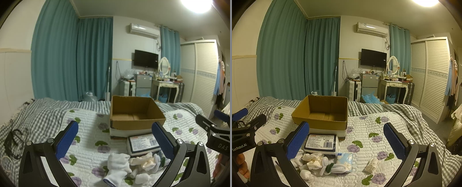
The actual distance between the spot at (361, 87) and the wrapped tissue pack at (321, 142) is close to 172.8 cm.
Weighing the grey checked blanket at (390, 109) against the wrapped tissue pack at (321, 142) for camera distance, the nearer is the wrapped tissue pack.
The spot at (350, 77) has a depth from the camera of 193.3 cm.
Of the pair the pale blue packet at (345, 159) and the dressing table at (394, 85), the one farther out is the dressing table.
